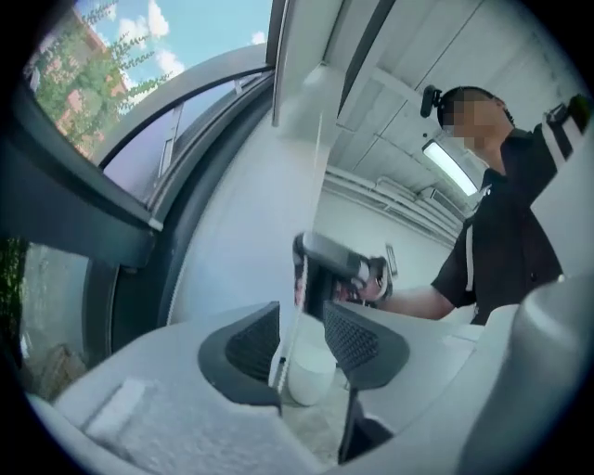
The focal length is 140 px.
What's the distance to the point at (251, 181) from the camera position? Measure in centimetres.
29.3
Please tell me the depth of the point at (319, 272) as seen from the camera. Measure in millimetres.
196
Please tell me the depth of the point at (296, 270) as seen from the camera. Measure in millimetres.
180
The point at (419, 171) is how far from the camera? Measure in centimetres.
148.6
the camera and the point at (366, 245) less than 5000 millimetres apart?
Yes
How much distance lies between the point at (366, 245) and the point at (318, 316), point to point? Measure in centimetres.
210.0
